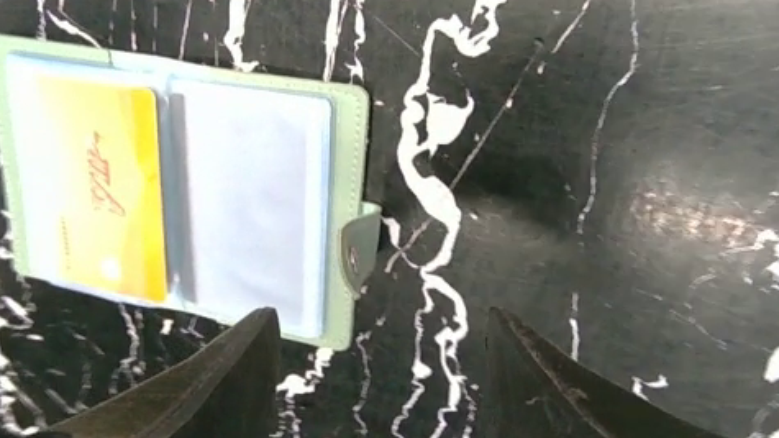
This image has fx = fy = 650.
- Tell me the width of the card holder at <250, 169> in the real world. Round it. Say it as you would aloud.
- Ten centimetres.
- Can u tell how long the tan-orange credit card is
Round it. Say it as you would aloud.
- Nine centimetres.
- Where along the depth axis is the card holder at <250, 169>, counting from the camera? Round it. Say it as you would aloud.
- Twenty-three centimetres.
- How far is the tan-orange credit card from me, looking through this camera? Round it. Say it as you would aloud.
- Twenty-four centimetres.
